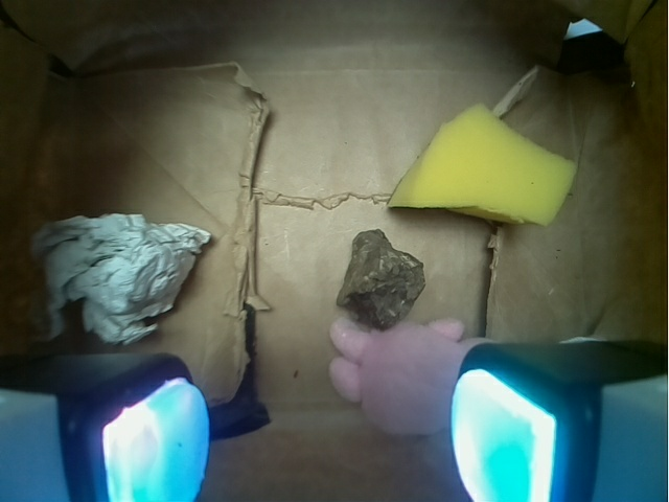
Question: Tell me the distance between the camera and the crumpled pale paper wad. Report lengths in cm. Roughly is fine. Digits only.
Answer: 11

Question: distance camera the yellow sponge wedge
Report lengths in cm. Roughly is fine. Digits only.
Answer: 12

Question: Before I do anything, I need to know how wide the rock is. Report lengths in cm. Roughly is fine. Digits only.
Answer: 3

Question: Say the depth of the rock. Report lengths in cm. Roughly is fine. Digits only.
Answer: 13

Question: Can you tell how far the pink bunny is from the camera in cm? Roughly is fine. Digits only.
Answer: 12

